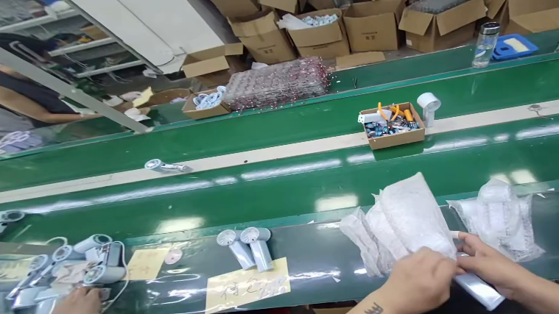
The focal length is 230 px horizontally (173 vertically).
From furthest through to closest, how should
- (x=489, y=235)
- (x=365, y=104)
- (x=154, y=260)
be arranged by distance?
(x=365, y=104) → (x=154, y=260) → (x=489, y=235)

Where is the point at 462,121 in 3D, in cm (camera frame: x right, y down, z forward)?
(62.3, -17.9, 66.8)

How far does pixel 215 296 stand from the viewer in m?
0.668

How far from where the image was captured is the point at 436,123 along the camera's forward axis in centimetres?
70.5

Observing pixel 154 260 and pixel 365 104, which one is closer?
pixel 154 260

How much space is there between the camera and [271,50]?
3083 millimetres

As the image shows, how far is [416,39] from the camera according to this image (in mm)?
2115

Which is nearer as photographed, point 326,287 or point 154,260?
point 326,287

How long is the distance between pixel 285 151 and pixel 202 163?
34.5cm

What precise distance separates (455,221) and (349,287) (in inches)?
14.08

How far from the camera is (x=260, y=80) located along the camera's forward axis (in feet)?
4.043

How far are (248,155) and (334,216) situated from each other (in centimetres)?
48.3

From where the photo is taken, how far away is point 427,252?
262 mm

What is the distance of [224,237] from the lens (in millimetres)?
711

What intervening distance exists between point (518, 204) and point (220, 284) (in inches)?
31.66

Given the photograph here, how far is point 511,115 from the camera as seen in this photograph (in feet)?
1.935

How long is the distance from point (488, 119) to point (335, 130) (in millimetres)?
855

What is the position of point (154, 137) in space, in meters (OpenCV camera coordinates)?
(-0.657, -0.135, 1.704)

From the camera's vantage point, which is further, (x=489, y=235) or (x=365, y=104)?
(x=365, y=104)

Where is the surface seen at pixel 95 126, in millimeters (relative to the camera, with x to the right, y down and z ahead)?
(-1032, -223, 1951)

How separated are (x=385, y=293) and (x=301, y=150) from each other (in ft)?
2.199

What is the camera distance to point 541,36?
732 millimetres

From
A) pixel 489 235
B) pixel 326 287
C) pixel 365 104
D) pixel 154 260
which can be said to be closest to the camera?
pixel 489 235
